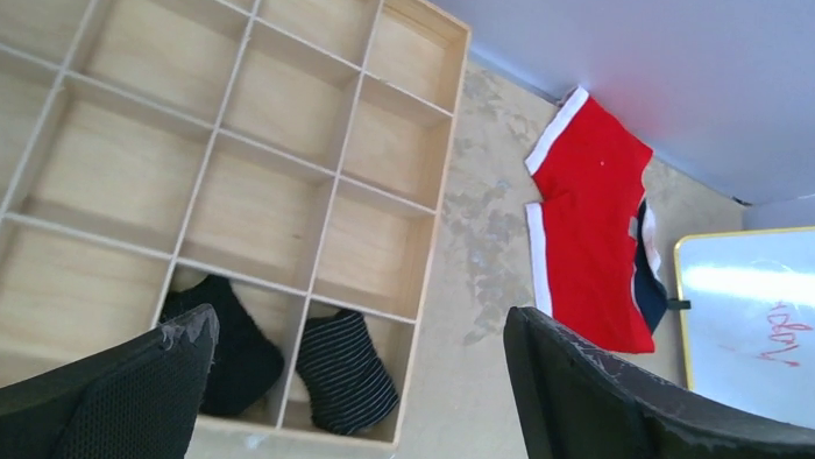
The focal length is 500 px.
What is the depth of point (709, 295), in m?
0.703
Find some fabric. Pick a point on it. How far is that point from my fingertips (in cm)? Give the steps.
Where the fingertips would meet: at (371, 316), depth ~ 14.8 cm
Fabric: at (344, 373), depth ~ 42.3 cm
Forward = object depth - fingertip depth = 42.3 - 14.8 = 27.5 cm
Right of the fingertips ~ -3.7 cm
Down from the fingertips ~ 9.4 cm
Total distance = sqrt(forward**2 + right**2 + down**2) = sqrt(27.5**2 + (-3.7)**2 + 9.4**2) = 29.3 cm
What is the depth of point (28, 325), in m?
0.360
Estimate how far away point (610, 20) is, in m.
0.536
